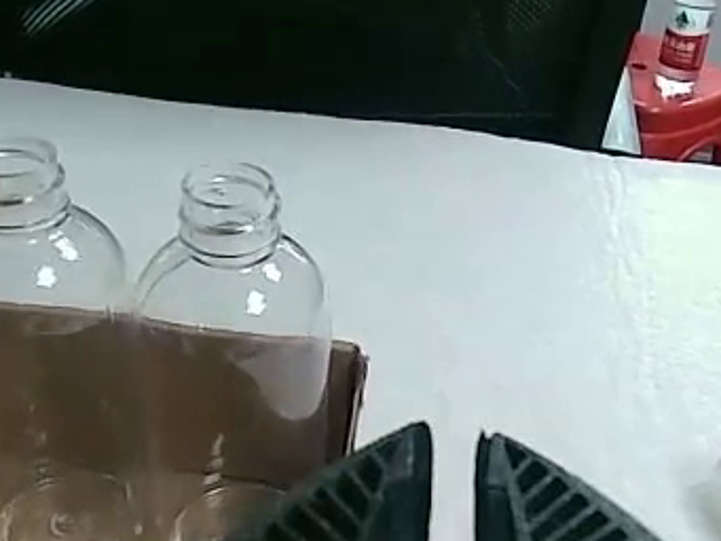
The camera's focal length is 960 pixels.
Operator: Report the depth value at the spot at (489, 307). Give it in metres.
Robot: 0.417 metres
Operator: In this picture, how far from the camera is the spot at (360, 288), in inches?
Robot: 16.6 inches
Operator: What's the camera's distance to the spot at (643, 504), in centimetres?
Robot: 32.7 centimetres
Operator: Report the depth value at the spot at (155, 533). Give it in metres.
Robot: 0.285 metres
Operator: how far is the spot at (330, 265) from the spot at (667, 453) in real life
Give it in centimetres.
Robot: 17.0 centimetres
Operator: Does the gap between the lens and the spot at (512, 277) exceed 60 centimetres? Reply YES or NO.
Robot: NO
